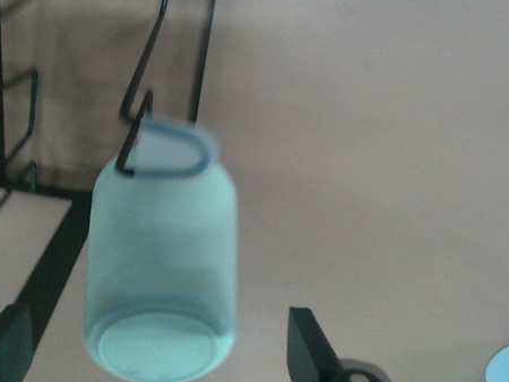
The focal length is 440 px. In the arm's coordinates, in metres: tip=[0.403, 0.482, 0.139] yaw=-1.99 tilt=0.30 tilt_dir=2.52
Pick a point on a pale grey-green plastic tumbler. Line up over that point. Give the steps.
Pale grey-green plastic tumbler: pixel (163, 223)
Where the gripper would land: (164, 311)
Error right in the picture ~ -0.003 m
Error up in the picture ~ 0.021 m
Picture right, in the arm's axes = (cos(yaw), sin(yaw)) = (cos(-1.99), sin(-1.99)) = (-0.407, -0.913)
Picture up, in the arm's axes = (-sin(yaw), cos(yaw)) = (0.913, -0.407)
Move = error right * picture right + error up * picture up = -0.003 * (-0.407, -0.913) + 0.021 * (0.913, -0.407) = (0.020, -0.006) m
Target = tip + move = (0.403, 0.482) + (0.020, -0.006) = (0.423, 0.476) m
Distance to move = sqrt(0.020**2 + (-0.006)**2) = 0.021 m
Lined up to begin with (within 0.02 m)? 0.021 >= 0.02, so no
